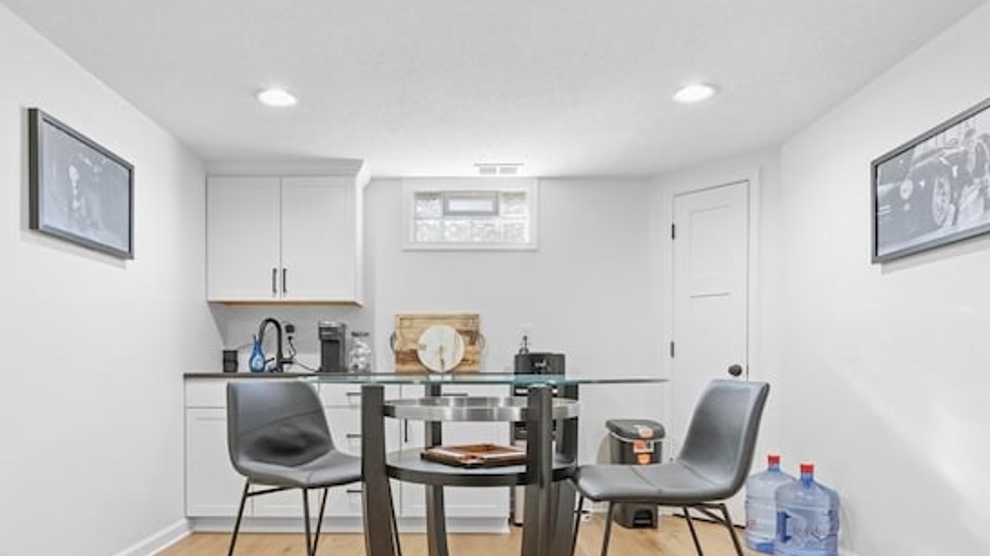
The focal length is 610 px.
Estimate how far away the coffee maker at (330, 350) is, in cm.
401.2
